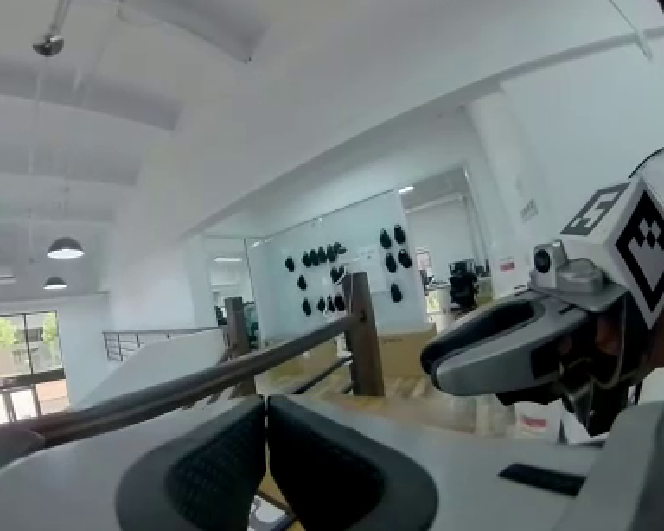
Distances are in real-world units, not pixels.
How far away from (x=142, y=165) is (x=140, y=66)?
1.901 meters

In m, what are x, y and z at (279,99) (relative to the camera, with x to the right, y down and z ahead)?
(-0.389, -1.434, 2.003)

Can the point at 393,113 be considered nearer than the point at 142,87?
Yes

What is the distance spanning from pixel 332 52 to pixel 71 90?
273.2 centimetres

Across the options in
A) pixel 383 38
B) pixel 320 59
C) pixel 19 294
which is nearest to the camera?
pixel 383 38

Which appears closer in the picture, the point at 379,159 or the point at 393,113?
the point at 393,113

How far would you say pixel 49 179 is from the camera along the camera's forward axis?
7.535ft

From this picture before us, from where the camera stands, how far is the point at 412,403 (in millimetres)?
921

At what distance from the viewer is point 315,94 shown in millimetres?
1840

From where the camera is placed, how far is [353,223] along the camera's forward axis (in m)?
3.909

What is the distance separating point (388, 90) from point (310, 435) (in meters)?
1.957

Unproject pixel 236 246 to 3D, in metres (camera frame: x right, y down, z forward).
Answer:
(-1.625, -0.336, 4.248)

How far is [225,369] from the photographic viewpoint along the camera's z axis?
758mm

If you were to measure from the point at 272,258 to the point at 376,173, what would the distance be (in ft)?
7.398

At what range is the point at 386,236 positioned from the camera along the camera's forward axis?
12.071 feet

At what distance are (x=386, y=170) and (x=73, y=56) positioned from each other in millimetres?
3877

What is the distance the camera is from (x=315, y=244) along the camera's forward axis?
419.0 centimetres

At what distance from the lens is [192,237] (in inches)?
124.44

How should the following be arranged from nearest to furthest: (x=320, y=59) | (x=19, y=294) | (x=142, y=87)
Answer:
1. (x=320, y=59)
2. (x=142, y=87)
3. (x=19, y=294)

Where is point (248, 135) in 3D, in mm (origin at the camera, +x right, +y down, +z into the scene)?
(-728, -1220, 2191)

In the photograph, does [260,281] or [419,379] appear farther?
[260,281]

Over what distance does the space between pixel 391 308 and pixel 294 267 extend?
1.715 meters

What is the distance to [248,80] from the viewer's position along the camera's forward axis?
2.169m
